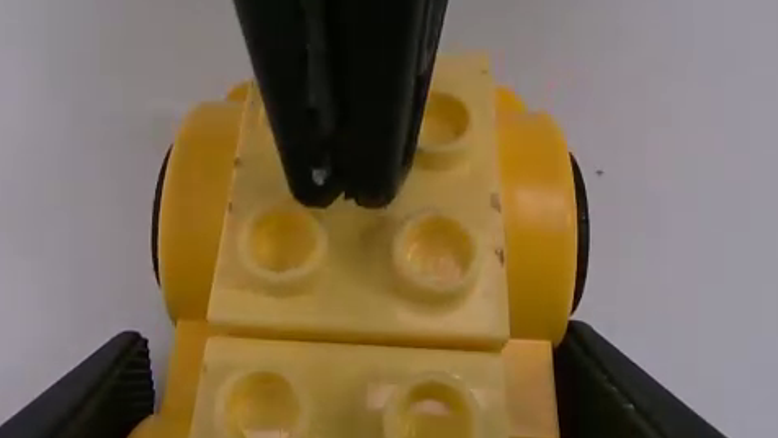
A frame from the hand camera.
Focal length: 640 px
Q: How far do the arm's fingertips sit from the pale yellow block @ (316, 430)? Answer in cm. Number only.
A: 3.3
